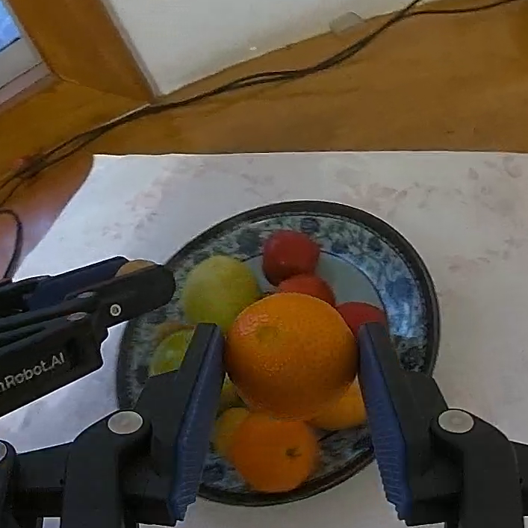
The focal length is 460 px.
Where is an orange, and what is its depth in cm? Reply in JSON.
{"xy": [290, 350], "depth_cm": 10.8}
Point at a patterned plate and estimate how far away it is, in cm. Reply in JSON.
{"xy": [369, 263], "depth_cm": 24.6}
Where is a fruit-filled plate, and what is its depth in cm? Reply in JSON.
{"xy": [290, 276], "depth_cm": 23.5}
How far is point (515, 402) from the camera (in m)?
0.175
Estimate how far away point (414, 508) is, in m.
0.065
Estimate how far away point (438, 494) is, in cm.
6.5
